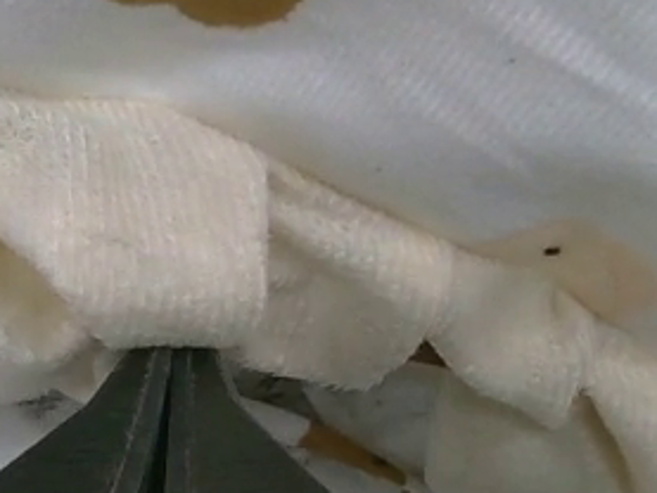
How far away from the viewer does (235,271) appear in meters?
0.124

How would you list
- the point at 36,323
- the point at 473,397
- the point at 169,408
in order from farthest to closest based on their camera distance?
the point at 473,397
the point at 36,323
the point at 169,408

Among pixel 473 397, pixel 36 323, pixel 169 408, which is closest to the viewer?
pixel 169 408

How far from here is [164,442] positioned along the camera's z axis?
10.1 cm

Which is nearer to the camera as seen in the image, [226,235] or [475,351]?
[226,235]

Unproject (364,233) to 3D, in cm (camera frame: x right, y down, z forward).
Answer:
(0.5, -0.2, 13.8)

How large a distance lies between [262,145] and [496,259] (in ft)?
0.133

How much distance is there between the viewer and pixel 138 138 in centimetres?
12.5

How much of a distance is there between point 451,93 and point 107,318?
0.054 m

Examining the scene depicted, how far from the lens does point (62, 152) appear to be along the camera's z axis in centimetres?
12.4

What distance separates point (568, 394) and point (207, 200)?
0.220 feet

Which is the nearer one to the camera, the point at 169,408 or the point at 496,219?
the point at 169,408

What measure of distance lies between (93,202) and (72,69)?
0.71 inches

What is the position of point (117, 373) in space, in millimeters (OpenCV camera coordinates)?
(-28, 17, 120)

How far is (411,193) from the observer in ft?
0.439

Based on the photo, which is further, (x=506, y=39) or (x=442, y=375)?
(x=442, y=375)

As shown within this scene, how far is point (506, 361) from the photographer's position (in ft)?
0.491

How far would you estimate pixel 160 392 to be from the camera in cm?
11.3

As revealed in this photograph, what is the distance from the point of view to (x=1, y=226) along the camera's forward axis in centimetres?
12.3

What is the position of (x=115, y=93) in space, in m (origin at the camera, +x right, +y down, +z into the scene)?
(-0.029, -0.021, 0.125)

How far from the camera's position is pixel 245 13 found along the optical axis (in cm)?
11.6

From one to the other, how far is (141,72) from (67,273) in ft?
0.094

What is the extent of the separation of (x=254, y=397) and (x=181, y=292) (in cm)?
15.5
